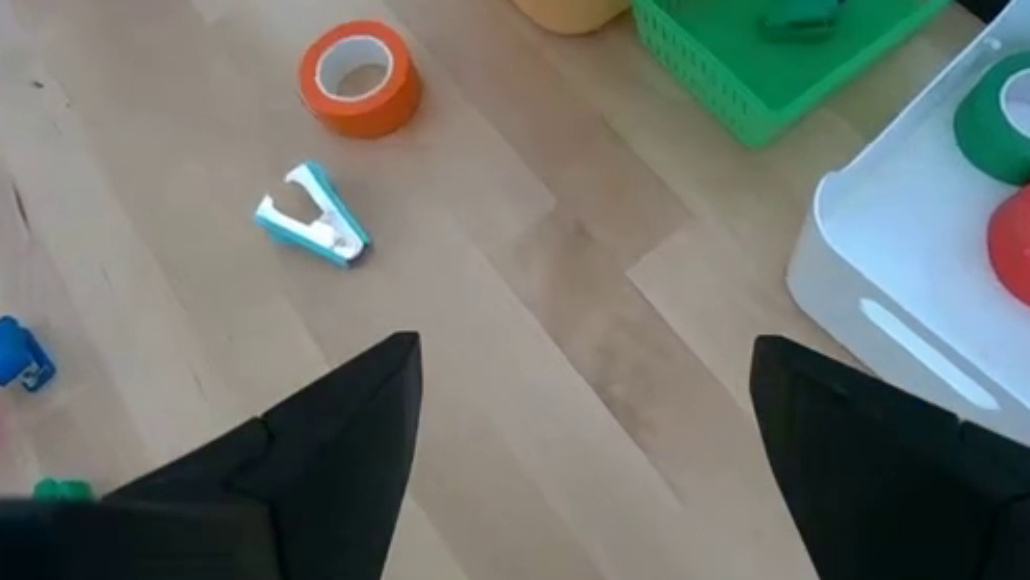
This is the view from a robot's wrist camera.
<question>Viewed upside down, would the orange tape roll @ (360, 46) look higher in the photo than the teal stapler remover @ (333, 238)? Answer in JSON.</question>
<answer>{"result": "no"}</answer>
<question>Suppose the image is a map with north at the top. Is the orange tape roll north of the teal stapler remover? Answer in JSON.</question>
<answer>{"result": "yes"}</answer>
